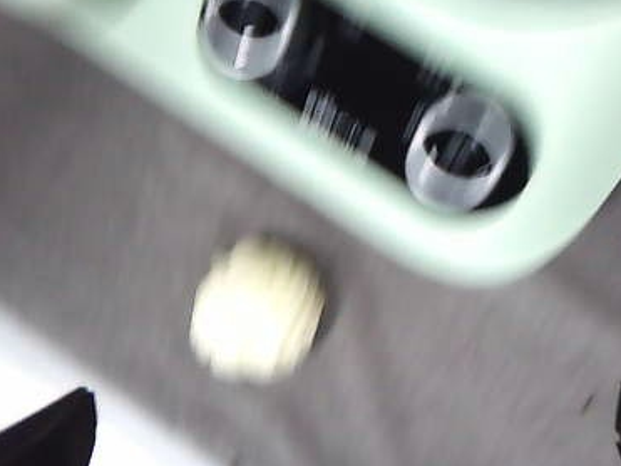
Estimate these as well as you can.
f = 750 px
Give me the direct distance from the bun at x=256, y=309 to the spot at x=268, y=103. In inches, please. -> 3.5 inches
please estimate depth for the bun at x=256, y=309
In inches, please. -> 12.5 inches
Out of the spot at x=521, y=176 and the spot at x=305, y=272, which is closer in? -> The spot at x=521, y=176
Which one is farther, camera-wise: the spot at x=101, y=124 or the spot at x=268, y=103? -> The spot at x=101, y=124
